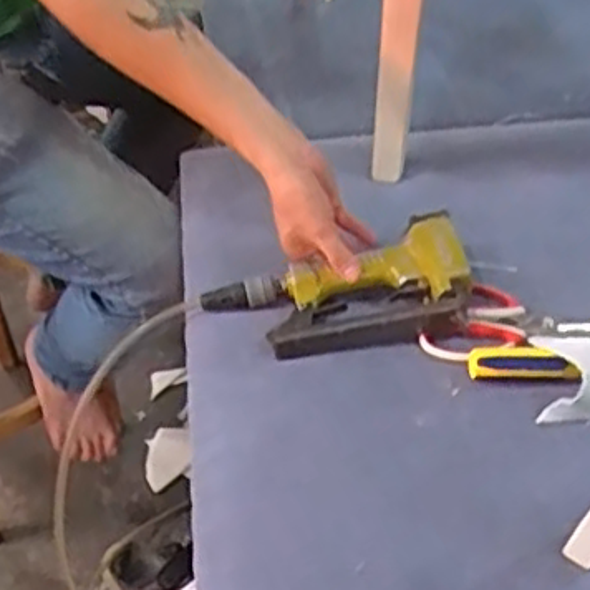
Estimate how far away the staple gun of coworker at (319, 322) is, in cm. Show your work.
Edge pixels: (202, 308), (450, 217)
Real span ≈ 25.2 cm
Apparent span = √((450 - 202)² + (308 - 217)²) = 264 px
Focal length ≈ 940 px
Depth = focal length × real span / apparent span = 940 × 25.2 / 264 = 89.7 cm
